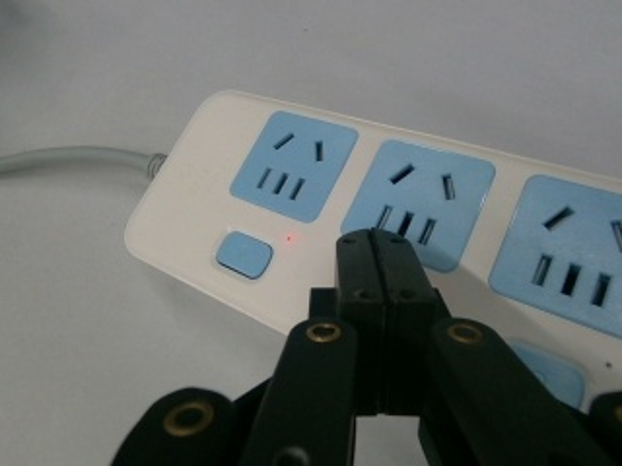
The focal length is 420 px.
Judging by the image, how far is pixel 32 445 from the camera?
162 mm

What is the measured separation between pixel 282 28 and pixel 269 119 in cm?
8.6

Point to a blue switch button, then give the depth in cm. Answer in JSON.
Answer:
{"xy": [247, 255], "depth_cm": 12.8}

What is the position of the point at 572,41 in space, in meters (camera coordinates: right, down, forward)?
(0.096, -0.070, 0.151)

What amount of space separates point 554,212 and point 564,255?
11 millimetres

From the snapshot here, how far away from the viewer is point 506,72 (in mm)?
155

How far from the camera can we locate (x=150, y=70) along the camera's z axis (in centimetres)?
22.6

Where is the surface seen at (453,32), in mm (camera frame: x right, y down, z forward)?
(59, -82, 170)

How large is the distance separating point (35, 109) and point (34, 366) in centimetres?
15.1

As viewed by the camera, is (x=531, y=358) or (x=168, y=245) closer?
(x=531, y=358)

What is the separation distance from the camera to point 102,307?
176 millimetres

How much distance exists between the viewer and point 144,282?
0.569 feet

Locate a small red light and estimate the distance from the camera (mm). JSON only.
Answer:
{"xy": [288, 237], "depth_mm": 125}

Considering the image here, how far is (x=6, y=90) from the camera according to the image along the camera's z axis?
267 mm

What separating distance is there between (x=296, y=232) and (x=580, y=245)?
73 millimetres

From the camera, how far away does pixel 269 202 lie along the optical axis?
132 millimetres

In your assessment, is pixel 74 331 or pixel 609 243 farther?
pixel 74 331

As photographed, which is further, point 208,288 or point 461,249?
point 208,288

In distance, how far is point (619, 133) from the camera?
133 mm
